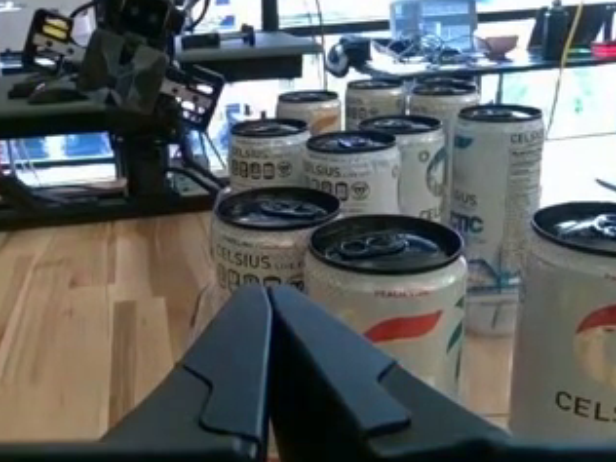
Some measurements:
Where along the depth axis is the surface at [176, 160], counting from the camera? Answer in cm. about 78.4 cm
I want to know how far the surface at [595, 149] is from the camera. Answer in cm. about 404.5 cm
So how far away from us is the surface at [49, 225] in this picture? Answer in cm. about 72.5 cm
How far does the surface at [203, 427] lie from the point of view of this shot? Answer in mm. about 60 mm
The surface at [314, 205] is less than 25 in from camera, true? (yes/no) yes
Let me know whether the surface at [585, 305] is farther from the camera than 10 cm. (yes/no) yes
